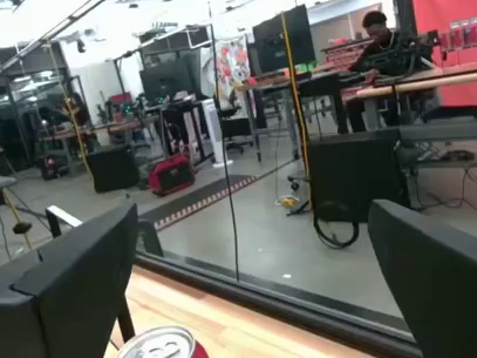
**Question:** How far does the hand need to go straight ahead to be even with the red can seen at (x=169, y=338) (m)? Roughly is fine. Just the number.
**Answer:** 0.09

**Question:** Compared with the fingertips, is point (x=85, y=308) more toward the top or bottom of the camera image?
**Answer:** bottom

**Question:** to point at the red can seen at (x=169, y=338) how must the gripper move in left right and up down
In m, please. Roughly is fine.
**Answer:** left by 0.05, down by 0.15

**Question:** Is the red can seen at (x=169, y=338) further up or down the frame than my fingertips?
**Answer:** down

